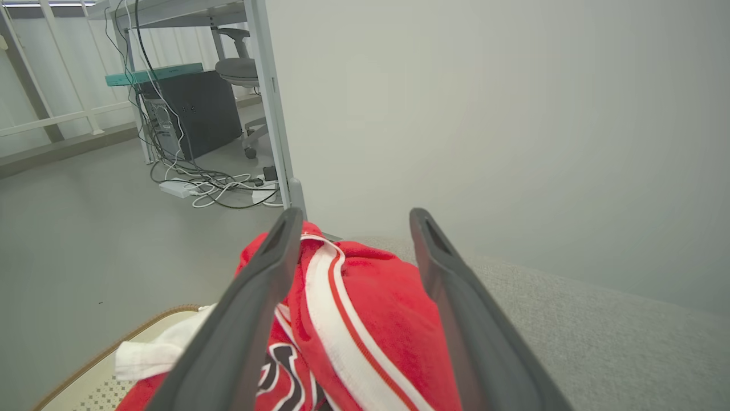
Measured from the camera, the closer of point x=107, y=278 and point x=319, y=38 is point x=319, y=38.
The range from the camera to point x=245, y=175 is 1386 mm.
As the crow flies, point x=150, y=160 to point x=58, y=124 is 945 mm.
